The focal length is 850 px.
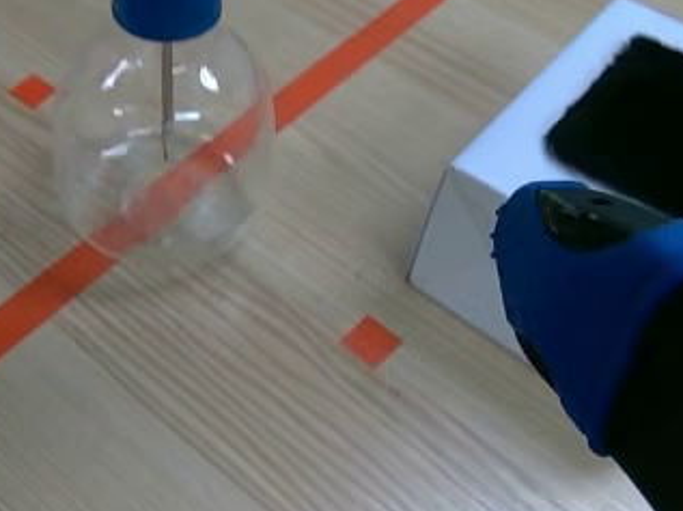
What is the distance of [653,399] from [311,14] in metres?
0.430

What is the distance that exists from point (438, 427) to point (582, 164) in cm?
11.6

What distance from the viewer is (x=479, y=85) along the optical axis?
18.67 inches

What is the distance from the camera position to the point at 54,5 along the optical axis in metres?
0.463

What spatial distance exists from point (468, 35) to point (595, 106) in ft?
0.532

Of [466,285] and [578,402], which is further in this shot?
[466,285]

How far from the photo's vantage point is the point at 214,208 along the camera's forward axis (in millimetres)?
344

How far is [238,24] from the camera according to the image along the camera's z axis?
0.475 m

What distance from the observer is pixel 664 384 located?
0.304 feet

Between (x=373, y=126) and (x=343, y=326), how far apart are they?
0.125 m

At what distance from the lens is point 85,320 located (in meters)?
0.347

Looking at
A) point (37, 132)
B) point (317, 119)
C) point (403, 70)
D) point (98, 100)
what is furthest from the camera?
point (403, 70)

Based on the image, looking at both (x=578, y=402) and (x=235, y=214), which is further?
(x=235, y=214)

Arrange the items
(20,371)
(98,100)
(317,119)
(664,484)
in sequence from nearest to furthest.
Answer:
(664,484)
(98,100)
(20,371)
(317,119)

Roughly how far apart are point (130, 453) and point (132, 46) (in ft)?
0.500

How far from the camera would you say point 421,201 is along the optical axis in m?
0.416

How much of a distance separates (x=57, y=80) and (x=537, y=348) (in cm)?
37.6

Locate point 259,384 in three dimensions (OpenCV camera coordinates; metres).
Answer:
(-0.034, 0.052, 0.344)

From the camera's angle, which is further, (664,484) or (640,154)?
(640,154)

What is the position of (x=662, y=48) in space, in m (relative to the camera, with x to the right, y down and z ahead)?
(0.139, -0.091, 0.381)

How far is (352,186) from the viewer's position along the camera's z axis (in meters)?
0.415

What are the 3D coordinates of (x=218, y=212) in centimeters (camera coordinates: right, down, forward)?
(-5.1, -1.8, 34.8)

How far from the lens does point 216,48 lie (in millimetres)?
309
